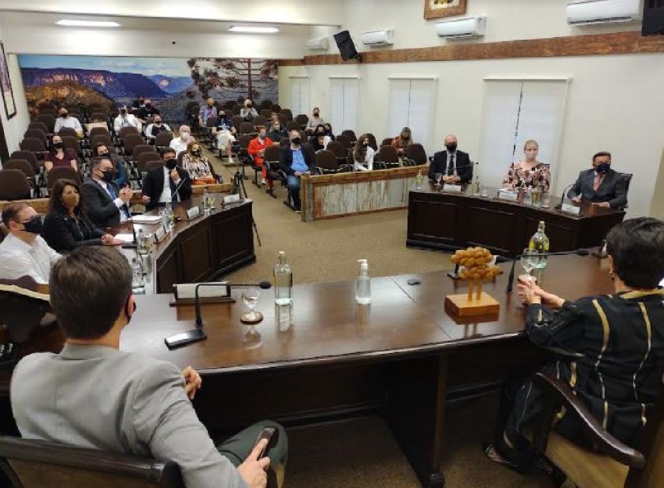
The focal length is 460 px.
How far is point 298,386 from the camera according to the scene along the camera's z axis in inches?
94.5

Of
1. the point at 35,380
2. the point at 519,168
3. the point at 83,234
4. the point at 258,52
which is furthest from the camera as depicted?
the point at 258,52

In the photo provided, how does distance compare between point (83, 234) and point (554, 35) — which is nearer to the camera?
point (83, 234)

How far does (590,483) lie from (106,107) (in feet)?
49.8

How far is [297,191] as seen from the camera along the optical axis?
7.07 metres

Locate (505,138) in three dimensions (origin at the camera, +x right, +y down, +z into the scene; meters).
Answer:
(2.56, -1.55, 6.78)

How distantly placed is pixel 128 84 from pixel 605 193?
13.7 m

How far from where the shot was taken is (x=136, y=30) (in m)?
10.4

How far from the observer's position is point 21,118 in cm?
1076

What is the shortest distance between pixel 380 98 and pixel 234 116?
15.1ft

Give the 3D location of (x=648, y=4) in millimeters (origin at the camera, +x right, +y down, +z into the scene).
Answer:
(3043, -2301, 4410)

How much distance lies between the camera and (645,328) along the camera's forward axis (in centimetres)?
163

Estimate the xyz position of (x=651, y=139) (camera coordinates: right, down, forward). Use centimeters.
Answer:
(339, -111, 488)

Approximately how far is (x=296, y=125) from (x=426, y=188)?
607 cm

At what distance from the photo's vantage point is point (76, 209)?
3.46 meters

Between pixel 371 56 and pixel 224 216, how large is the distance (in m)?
6.55

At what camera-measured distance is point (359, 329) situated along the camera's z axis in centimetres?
207

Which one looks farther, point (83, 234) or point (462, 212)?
point (462, 212)

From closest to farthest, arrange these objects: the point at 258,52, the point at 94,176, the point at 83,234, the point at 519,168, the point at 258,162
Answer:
the point at 83,234 → the point at 94,176 → the point at 519,168 → the point at 258,162 → the point at 258,52

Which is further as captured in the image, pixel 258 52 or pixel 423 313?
pixel 258 52

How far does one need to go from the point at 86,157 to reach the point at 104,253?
972cm

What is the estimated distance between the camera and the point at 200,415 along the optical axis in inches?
88.9

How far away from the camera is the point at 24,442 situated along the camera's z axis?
976 millimetres
